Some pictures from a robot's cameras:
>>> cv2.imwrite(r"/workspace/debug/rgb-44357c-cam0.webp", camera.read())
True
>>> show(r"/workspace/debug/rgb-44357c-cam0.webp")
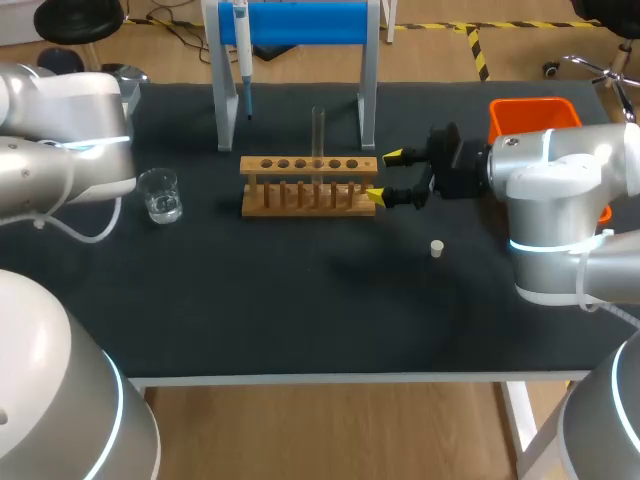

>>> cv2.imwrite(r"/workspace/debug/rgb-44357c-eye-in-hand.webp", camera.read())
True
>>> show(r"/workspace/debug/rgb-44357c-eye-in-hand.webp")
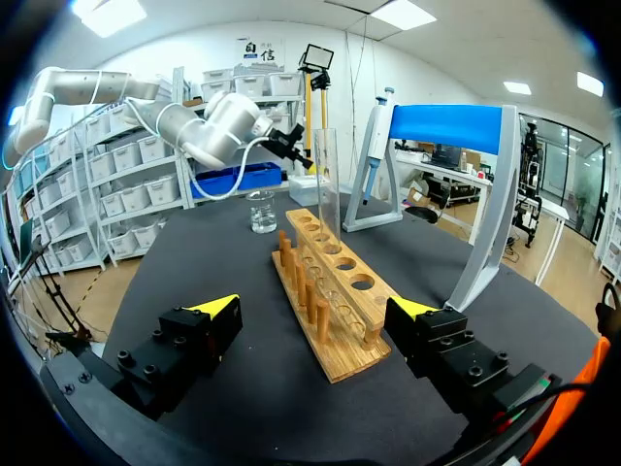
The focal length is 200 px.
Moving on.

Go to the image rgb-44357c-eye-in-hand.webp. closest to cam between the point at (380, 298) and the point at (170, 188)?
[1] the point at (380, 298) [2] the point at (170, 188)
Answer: 1
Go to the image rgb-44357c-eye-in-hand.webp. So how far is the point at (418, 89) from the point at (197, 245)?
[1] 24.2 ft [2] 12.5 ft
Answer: 2
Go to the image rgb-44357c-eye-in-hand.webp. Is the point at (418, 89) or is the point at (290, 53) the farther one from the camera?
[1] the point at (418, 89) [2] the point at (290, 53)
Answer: 1
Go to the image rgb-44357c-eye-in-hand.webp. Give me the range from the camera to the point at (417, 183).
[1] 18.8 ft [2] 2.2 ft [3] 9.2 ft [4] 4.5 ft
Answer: 3
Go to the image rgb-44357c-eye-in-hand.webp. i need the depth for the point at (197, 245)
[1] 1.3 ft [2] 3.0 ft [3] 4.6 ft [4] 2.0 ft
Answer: 1
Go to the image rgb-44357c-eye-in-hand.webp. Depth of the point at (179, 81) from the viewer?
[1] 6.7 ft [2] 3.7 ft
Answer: 2
